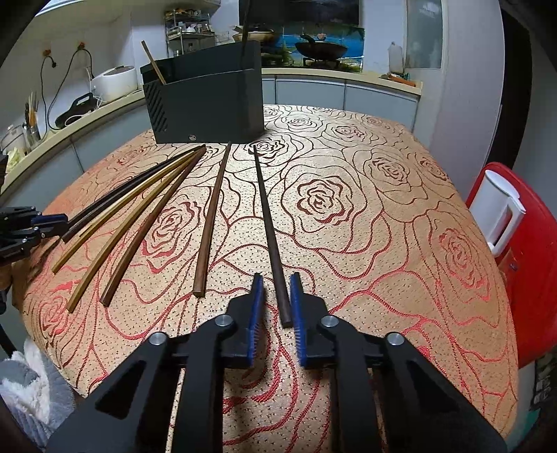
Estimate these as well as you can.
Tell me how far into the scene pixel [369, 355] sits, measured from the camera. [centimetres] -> Roughly 6.1 centimetres
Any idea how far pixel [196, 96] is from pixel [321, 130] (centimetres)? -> Roughly 21.7 centimetres
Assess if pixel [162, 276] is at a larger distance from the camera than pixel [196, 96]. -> No
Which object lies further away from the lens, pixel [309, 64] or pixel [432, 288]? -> Pixel [309, 64]
